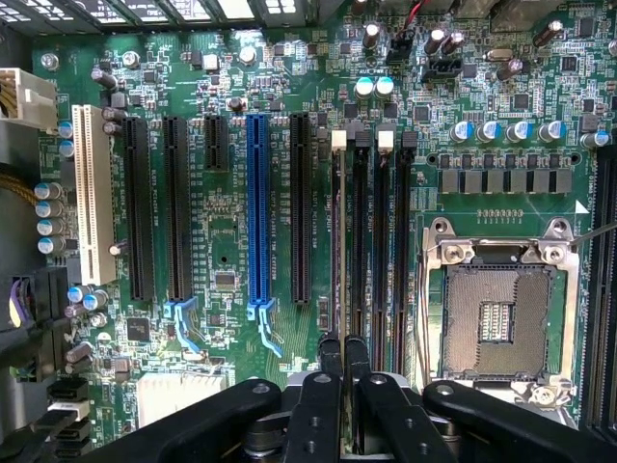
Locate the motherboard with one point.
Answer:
(231,260)

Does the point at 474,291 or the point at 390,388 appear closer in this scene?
the point at 390,388

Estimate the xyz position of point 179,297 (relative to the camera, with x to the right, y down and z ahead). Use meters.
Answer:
(-0.063, 0.030, 0.186)

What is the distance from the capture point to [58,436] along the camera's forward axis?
0.654 ft

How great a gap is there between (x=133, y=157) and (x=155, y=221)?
0.108ft

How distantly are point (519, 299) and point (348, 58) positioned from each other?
14.3cm

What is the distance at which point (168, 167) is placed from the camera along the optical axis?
0.601 ft

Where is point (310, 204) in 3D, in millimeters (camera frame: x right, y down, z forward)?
(1, -15, 185)

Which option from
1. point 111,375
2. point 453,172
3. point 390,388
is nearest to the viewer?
point 390,388

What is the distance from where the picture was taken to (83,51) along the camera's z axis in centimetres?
18.7

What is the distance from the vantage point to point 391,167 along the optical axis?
181 mm

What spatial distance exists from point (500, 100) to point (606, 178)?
0.198 feet

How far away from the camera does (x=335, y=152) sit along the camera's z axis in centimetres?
17.1

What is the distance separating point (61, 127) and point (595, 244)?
0.868 feet

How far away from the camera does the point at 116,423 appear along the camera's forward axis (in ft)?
0.675

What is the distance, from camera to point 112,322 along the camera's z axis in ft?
0.657

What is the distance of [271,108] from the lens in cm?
18.4
